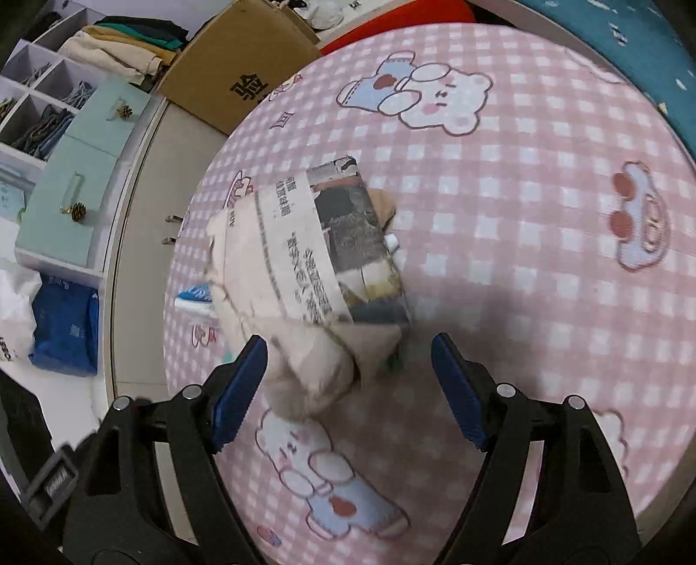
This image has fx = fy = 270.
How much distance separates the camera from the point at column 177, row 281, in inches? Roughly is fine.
Approx. 12 inches
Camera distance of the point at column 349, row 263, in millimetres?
Approx. 131 millimetres
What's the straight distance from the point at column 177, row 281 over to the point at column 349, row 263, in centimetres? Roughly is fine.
Approx. 28 centimetres
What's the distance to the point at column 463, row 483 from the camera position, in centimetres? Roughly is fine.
Approx. 10 centimetres
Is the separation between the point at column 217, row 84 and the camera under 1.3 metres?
Yes
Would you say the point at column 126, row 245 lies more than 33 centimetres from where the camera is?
Yes
